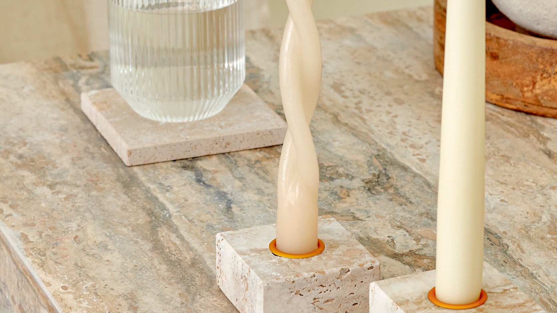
What depth does the camera see the square travertine coaster at (183, 136) at? A rough figure will do.
Answer: 790 millimeters.
Determine the length of the square travertine coaster at (183, 136). A rough figure will do.
Answer: 117 millimeters.
